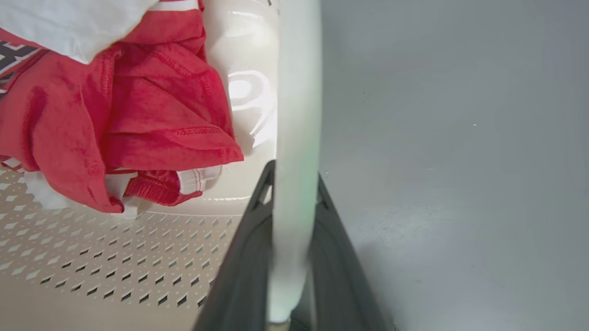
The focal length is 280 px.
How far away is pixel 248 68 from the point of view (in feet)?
0.828

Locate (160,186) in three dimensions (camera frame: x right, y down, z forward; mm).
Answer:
(-116, 17, 240)

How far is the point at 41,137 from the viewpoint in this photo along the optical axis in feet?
0.666

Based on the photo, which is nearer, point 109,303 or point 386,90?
point 109,303

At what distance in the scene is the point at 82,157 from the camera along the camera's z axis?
0.202 m

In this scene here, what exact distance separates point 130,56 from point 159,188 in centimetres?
11.0

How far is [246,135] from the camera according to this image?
262 millimetres

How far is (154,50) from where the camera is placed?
21.9 centimetres

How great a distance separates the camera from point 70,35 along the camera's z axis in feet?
0.589

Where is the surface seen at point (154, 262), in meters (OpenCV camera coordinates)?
(-0.111, 0.076, 0.222)

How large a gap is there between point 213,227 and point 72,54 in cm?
17.1

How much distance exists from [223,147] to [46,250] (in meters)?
0.168

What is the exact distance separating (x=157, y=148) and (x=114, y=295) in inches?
4.36

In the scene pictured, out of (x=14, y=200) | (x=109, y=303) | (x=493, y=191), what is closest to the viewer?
(x=109, y=303)

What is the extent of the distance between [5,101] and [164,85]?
115 millimetres

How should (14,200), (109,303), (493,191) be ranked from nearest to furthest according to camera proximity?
(109,303) → (14,200) → (493,191)

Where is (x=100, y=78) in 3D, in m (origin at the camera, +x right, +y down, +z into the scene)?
(-0.143, -0.064, 0.196)

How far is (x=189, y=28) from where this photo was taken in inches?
8.73

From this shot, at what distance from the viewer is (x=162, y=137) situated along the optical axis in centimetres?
22.4

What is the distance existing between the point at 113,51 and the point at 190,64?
5.7 cm

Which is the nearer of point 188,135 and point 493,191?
point 188,135

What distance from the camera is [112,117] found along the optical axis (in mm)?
212

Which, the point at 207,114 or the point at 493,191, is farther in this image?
the point at 493,191
